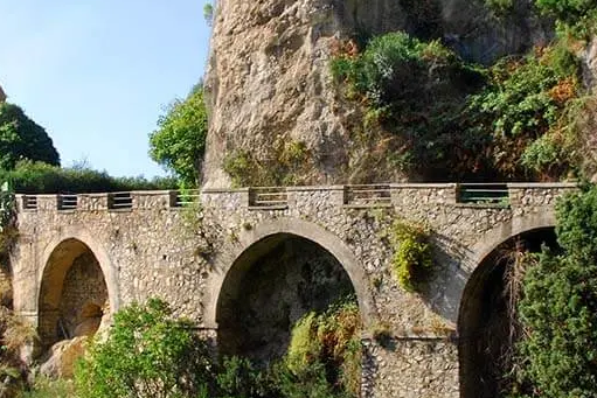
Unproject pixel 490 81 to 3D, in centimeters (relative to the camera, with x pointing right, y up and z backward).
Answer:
(419, 262, -2164)

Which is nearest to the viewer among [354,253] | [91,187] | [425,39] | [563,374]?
[563,374]

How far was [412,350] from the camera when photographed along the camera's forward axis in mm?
18781

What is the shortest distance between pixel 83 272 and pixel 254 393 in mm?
8086

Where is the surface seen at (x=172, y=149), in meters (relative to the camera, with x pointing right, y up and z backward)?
(-3.98, 1.55, -29.78)

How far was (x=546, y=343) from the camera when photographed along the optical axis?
16.7 meters

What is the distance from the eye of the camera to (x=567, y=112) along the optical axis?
19671 mm

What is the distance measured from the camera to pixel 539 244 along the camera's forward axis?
18.1 m

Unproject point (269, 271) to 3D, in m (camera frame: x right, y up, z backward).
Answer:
(-0.68, -1.63, -21.68)

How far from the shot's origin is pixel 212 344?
21060 millimetres

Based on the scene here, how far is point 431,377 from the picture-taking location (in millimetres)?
18604

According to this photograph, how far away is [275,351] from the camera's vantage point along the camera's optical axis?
21454 millimetres

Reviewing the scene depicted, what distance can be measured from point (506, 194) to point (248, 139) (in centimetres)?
644

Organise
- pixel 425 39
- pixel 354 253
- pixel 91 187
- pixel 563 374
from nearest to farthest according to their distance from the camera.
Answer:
1. pixel 563 374
2. pixel 354 253
3. pixel 425 39
4. pixel 91 187

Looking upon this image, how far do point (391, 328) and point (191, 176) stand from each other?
1179 centimetres

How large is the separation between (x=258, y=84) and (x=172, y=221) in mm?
4050

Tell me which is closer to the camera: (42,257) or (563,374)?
(563,374)

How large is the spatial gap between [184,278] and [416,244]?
19.0 feet

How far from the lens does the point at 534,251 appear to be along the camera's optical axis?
17907 millimetres

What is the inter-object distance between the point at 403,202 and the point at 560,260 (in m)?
3.36

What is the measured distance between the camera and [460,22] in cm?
2358

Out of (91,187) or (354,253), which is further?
(91,187)

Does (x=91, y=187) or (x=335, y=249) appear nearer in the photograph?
(x=335, y=249)
